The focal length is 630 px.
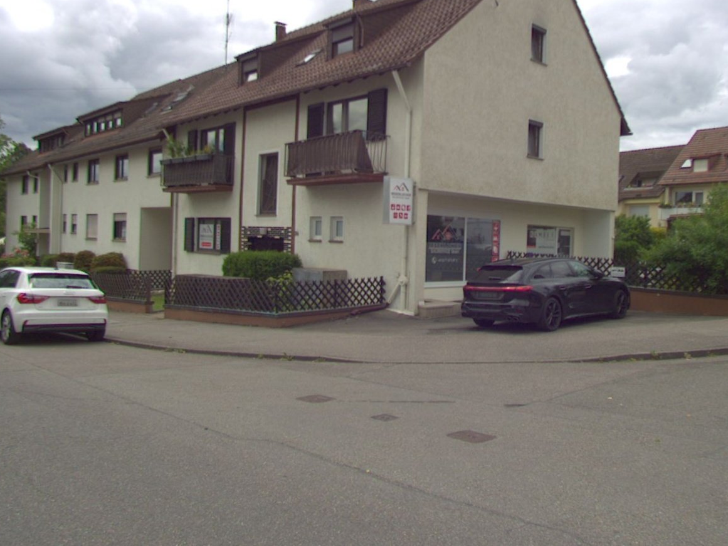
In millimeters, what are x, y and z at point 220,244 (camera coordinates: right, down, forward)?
(-5047, -973, 22304)

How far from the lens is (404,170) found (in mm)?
14798

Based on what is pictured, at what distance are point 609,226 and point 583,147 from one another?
3292 mm

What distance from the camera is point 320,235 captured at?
18.0 m

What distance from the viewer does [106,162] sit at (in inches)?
1209

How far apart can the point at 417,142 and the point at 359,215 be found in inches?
106

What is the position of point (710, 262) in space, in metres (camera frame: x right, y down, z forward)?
(8.24, -0.22, 14.51)

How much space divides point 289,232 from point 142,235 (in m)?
11.5

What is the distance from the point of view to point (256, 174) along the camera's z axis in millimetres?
20573

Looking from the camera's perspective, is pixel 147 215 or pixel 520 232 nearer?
pixel 520 232

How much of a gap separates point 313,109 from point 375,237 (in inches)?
178

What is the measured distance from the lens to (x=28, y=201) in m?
42.9

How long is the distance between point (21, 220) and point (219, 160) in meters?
23.0

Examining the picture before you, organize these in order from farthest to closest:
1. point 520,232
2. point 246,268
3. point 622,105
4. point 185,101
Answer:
point 185,101
point 622,105
point 520,232
point 246,268

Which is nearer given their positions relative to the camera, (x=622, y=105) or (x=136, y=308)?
(x=136, y=308)

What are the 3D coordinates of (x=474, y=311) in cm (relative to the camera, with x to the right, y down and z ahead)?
(240, 79, 1342)

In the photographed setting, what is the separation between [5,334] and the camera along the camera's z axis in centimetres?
1063

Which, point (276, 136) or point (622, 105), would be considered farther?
point (622, 105)

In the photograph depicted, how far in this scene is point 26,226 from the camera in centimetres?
3794

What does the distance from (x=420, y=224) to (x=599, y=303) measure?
4480 mm

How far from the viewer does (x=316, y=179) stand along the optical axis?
18.1 meters

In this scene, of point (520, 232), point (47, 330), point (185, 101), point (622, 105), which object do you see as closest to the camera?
point (47, 330)

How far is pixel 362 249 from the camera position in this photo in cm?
1655
